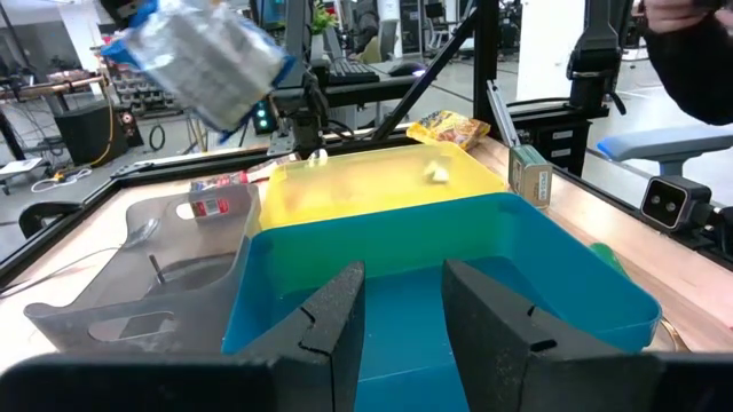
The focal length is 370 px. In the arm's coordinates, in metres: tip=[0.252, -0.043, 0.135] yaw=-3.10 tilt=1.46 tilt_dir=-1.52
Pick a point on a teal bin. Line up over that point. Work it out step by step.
Teal bin: at (459, 247)
Going straight down, the gripper lands: below the picture
Offset right in the picture: about 0.066 m
Offset up in the picture: about 0.232 m
Picture right, in the arm's axes = (cos(yaw), sin(yaw)) = (cos(-3.10), sin(-3.10)) = (-0.999, -0.042)
Picture up, in the arm's axes = (-sin(yaw), cos(yaw)) = (0.042, -0.999)
Move = offset right * picture right + offset up * picture up = 0.066 * (-0.999, -0.042) + 0.232 * (0.042, -0.999) = (-0.056, -0.235) m
New position = tip + move = (0.252, -0.043) + (-0.056, -0.235) = (0.196, -0.278) m
Distance to move = sqrt((-0.056)^2 + (-0.235)^2) = 0.242 m
Lined up before the move (within 0.02 m)? 0.242 >= 0.02, so no
